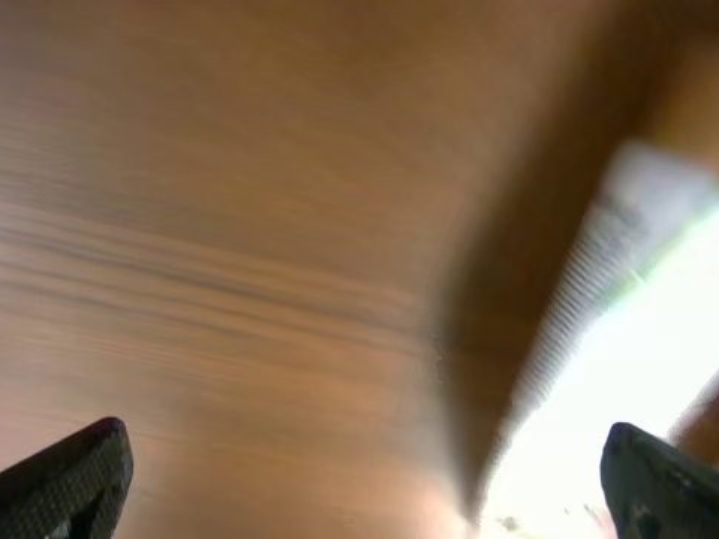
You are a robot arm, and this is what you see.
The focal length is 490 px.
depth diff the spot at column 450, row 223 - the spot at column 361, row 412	-40 mm
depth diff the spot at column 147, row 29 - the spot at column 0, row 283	-46 mm
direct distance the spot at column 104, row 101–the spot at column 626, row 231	185 mm
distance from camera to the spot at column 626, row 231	167 mm
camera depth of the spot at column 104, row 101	165 mm
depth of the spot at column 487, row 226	171 mm
